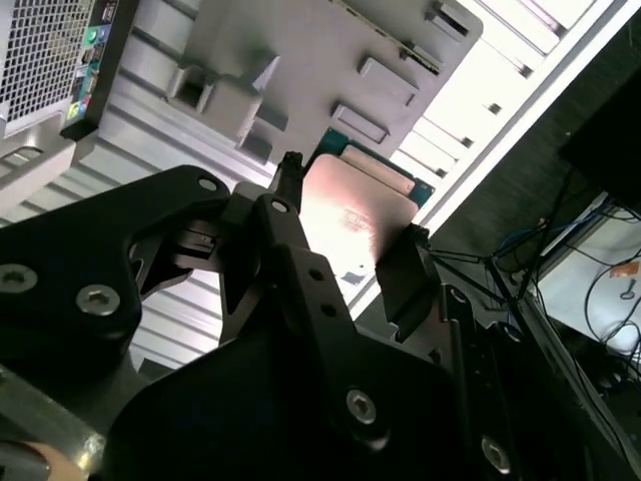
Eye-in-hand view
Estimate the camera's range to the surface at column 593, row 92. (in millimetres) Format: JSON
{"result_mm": 1167}

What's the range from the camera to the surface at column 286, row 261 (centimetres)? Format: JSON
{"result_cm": 8.6}

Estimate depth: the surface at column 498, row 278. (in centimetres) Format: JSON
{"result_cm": 128.9}

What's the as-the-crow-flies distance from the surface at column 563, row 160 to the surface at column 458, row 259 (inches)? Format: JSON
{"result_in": 18.2}

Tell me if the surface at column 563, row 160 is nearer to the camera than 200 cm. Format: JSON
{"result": true}

